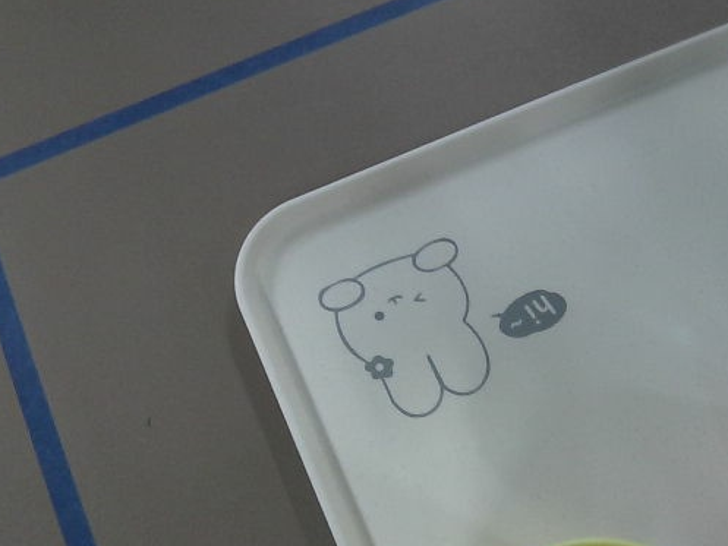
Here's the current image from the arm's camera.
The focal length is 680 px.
**Looking at this photo, is the surface at (699, 163) farther from the camera than the surface at (37, 489)?**
Yes.

**Estimate the distance between the camera and the surface at (22, 277). [cm] Roughly is fine. Answer in a sentence.**
That's 28 centimeters.

**What's the camera's distance to the surface at (139, 460)? [cm] Roughly is fine. Answer in a sentence.**
The depth is 25 centimeters.

**Need depth of the surface at (406, 404) from the camera. [cm] Roughly is fine. Answer in a sentence.**
I'd estimate 26 centimeters.

**Need depth of the surface at (229, 237) from the camera. [cm] Roughly is fine. Tell me briefly.**
28 centimeters, roughly.

**What's the camera depth reading for the surface at (267, 217)? [cm] Roughly is fine. Answer in a sentence.**
It's roughly 27 centimeters from the lens.

